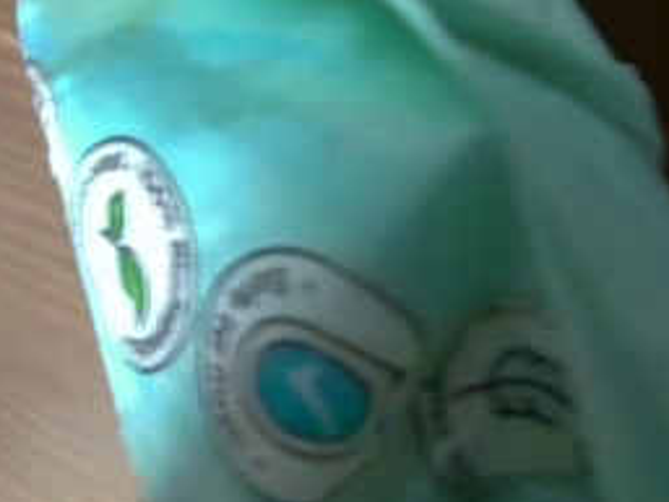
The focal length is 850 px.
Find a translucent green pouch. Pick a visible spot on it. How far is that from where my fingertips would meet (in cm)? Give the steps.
Where the fingertips would meet: pixel (313, 501), depth ≈ 9.5 cm
Translucent green pouch: pixel (430, 375), depth ≈ 6.0 cm
Forward = object depth − fingertip depth = 6.0 − 9.5 = -3.5 cm
Right of the fingertips ≈ 0.8 cm
Down from the fingertips ≈ -2.2 cm
Distance = √(forward² + right² + down²) = √((-3.5)² + 0.8² + (-2.2)²) = 4.2 cm
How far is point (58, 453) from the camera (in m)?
0.16
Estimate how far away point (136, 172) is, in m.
0.06
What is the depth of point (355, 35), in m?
0.06
